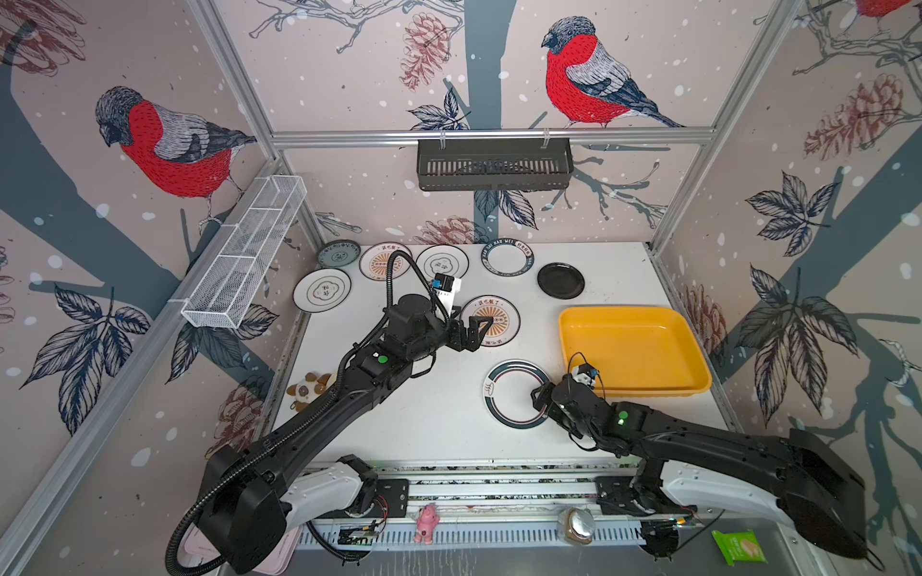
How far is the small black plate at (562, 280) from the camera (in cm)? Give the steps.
Edge pixels: (540, 269), (583, 291)
Real size ≈ 14.9 cm
Apparent size = √((583 - 540)² + (291 - 269)²) = 48 px
Focal length ≈ 350 px
Depth = focal length · real size / apparent size = 350 · 14.9 / 48 = 108.6 cm
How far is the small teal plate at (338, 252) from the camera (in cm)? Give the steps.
Edge pixels: (317, 260), (358, 245)
Real size ≈ 14.6 cm
Apparent size = √((358 - 317)² + (260 - 245)²) = 44 px
Depth = focal length · real size / apparent size = 350 · 14.6 / 44 = 116.1 cm
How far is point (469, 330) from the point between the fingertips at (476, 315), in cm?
9.9
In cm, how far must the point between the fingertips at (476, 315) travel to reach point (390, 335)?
22.8
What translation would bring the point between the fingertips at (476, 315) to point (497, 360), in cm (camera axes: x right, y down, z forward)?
6.0, 14.2, 18.6
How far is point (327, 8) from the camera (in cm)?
75.1
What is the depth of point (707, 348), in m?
1.013
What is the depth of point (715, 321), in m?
0.968
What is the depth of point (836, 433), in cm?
63.7
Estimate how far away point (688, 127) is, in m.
0.942
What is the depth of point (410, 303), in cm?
59.2
